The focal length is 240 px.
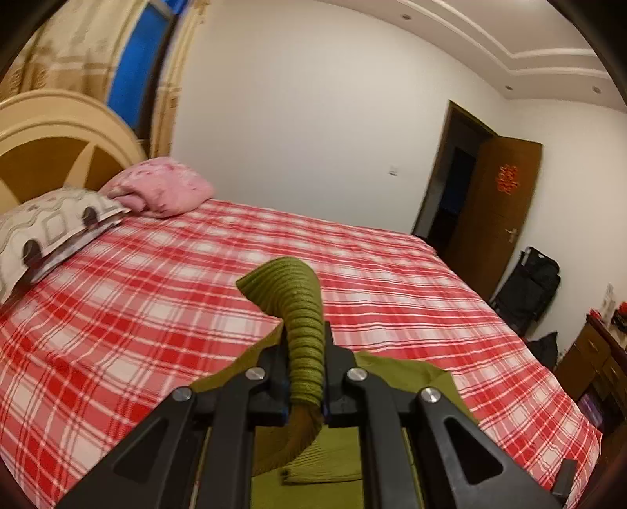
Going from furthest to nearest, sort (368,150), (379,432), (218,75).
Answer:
1. (368,150)
2. (218,75)
3. (379,432)

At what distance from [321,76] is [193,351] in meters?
2.207

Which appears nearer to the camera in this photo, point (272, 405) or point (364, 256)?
point (272, 405)

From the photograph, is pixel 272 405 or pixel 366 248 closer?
pixel 272 405

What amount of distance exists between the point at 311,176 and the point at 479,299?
65.40 inches

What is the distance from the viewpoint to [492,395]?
38.0cm

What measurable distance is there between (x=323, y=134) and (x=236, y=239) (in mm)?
1537

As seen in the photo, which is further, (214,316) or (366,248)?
(366,248)

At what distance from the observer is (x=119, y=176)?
819mm

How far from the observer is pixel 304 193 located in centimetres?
208.1

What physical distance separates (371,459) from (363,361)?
0.435 m

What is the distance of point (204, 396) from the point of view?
67 mm

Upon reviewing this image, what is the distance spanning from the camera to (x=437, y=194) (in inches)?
148.60

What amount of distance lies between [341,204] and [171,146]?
5.132 feet

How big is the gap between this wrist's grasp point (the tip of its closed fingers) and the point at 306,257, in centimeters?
70.3

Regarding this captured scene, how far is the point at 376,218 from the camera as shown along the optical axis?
7.561 ft

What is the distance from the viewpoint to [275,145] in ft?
6.045

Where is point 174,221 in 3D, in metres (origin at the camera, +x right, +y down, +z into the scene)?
(-0.520, -0.179, 0.833)

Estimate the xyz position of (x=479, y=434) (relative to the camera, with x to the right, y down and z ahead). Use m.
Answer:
(0.049, 0.048, 0.042)

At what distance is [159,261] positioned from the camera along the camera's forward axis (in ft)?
1.866

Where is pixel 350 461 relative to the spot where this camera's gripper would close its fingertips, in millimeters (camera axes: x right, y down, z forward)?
(61, 233, 114)

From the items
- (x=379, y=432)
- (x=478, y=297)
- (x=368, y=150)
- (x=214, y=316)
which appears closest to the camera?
(x=379, y=432)

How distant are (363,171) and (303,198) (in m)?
0.628

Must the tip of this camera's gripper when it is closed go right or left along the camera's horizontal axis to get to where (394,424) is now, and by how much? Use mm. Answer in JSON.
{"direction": "right", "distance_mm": 24}

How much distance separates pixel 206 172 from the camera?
180.0cm

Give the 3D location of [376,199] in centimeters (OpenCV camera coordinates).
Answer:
(68.3, -65.1, 221.5)

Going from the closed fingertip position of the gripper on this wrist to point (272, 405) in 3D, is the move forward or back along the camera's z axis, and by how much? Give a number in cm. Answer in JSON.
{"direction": "back", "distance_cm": 6.5}
